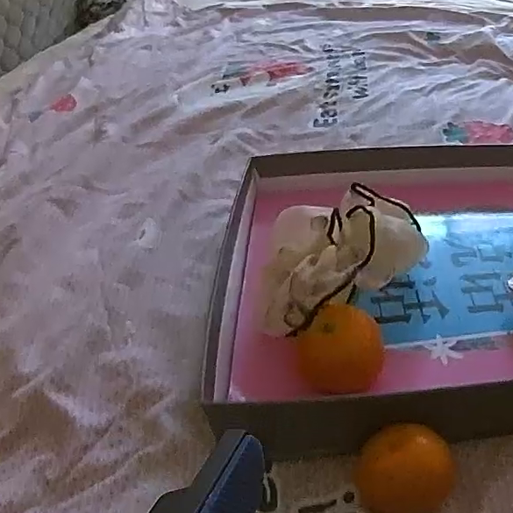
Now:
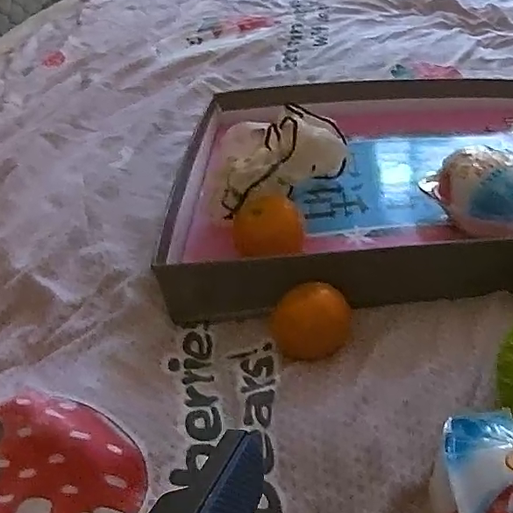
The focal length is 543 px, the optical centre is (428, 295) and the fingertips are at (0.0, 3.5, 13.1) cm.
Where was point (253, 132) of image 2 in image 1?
[313, 220]
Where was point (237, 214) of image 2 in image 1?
[303, 332]
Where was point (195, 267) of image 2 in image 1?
[256, 405]
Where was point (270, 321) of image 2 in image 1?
[350, 465]
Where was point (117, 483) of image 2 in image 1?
out of view
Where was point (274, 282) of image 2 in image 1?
[355, 422]
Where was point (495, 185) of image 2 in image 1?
out of view
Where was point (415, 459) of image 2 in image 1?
out of view
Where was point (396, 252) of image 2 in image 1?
[503, 387]
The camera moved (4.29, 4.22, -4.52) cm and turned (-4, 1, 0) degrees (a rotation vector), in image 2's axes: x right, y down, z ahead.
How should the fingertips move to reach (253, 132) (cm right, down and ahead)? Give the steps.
Match in image 1: (313, 220)
Lens distortion: too large to triangulate
Depth by eye ≈ 29.9 cm
Right of the camera ≈ -10.4 cm
Down from the camera ≈ -9.6 cm
From the fingertips = (right, down, depth) - fingertips = (-10.4, -9.6, 29.9) - (0.0, 3.5, 13.1) = (-10.4, -13.1, 16.8) cm
Between the fingers? no
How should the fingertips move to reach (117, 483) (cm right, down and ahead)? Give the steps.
Match in image 1: out of view, so can't triangulate
Depth by eye ≈ 17.8 cm
Right of the camera ≈ -12.2 cm
Down from the camera ≈ 7.4 cm
From the fingertips = (right, down, depth) - fingertips = (-12.2, 7.4, 17.8) - (0.0, 3.5, 13.1) = (-12.2, 3.9, 4.7) cm
Between the fingers? no
